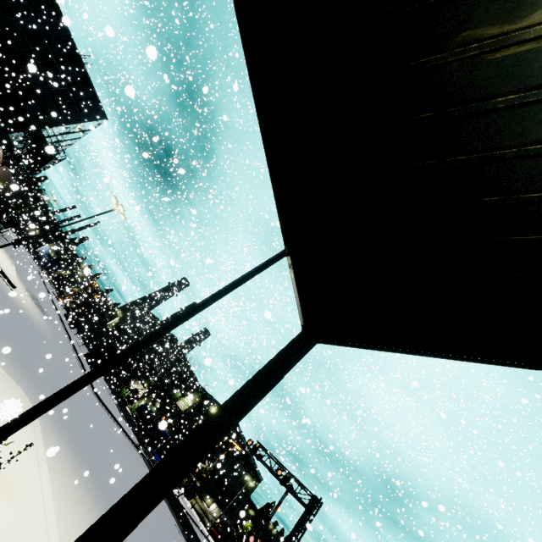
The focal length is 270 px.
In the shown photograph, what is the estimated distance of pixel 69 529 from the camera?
22.4ft

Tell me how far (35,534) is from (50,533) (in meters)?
0.49

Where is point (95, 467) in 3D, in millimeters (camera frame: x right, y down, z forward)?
(-7771, 8670, 11984)

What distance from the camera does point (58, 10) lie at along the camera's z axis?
1067 inches

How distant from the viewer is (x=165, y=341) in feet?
204

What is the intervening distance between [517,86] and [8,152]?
135 feet

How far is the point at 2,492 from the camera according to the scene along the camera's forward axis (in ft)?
16.0

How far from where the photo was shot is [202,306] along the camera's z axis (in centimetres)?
713

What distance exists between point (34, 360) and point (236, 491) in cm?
6916

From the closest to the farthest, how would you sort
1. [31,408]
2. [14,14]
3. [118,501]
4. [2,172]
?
[118,501]
[31,408]
[14,14]
[2,172]

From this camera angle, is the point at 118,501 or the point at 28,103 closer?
the point at 118,501

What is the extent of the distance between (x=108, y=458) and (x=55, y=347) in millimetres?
11086

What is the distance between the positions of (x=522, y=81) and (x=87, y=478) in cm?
1542

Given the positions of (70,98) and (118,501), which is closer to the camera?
(118,501)

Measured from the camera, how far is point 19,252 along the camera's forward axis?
157 feet

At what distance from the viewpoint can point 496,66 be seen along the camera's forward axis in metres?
2.47

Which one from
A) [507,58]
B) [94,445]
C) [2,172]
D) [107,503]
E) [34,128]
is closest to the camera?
[507,58]

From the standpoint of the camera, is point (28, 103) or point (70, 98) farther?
point (70, 98)

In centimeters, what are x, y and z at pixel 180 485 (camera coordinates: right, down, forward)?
(-1621, 3859, 4872)

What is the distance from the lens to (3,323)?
41.2 feet

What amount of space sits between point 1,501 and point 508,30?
9331 mm

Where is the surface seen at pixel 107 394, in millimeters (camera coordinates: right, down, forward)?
(-22239, 16809, 36969)

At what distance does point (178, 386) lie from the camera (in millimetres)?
65625
